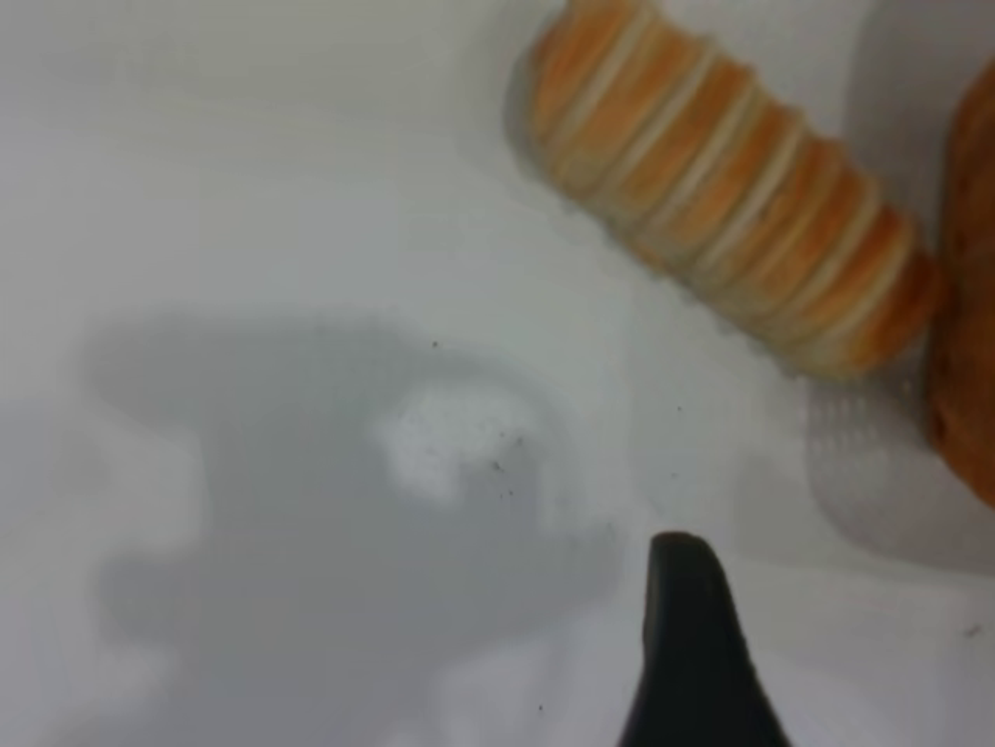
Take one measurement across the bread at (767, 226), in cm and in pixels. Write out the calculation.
Actual size ~ 12.6 cm
Edges: (545, 35), (904, 345)
Size in the image = sqrt((904 - 545)**2 + (345 - 35)**2) = 474 px
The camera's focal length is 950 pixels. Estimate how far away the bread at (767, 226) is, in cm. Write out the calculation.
Depth = focal length * actual size / size in the image = 950 * 12.6 / 474 = 25.3 cm
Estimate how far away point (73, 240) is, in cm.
24.6
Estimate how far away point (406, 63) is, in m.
0.273
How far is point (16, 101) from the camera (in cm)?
24.7
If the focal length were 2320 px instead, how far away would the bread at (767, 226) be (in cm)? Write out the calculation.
Depth = focal length * actual size / size in the image = 2320 * 12.6 / 474 = 61.7 cm
